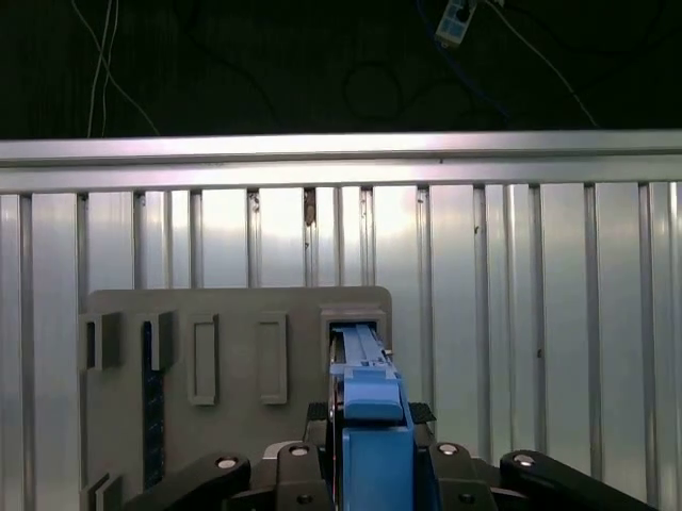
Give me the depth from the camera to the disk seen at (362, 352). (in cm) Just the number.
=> 17.4
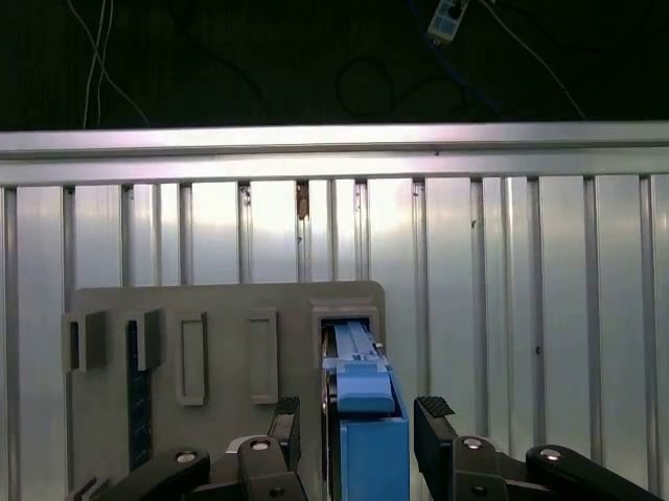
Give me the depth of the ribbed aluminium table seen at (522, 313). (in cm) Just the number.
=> 28.5
